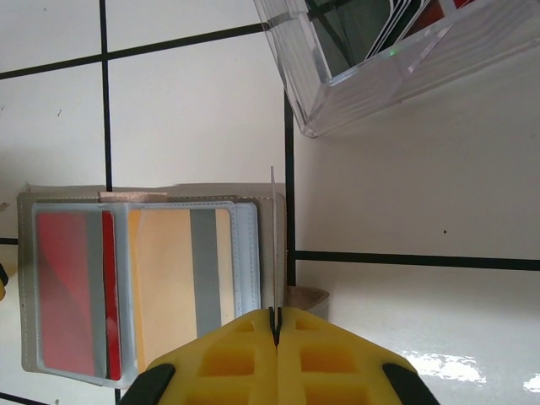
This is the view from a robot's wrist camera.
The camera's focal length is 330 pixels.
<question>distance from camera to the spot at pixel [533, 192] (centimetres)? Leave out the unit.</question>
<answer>11.6</answer>
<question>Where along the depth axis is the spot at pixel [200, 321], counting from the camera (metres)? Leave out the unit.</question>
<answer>0.150</answer>
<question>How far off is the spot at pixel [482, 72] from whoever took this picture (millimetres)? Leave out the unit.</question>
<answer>119</answer>
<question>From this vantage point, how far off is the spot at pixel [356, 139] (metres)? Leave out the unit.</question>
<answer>0.135</answer>
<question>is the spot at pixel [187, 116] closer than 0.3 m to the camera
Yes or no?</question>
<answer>yes</answer>
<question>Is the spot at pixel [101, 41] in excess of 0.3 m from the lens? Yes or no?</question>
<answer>no</answer>
